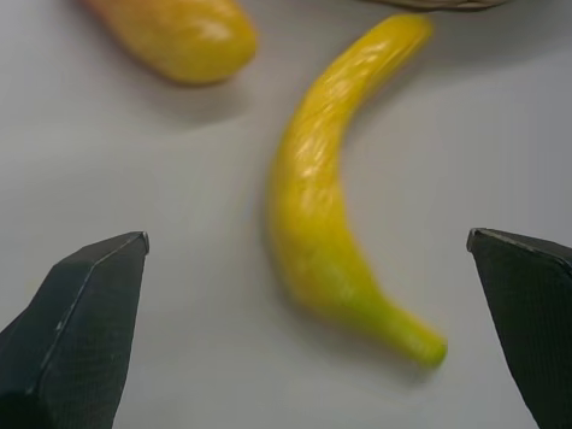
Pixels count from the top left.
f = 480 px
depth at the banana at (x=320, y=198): 16.2 cm
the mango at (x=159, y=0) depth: 18.8 cm
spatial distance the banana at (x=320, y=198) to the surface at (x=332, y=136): 2.8 cm
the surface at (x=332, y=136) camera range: 17.7 cm
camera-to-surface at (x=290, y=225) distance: 15.9 cm
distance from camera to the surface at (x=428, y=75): 22.4 cm
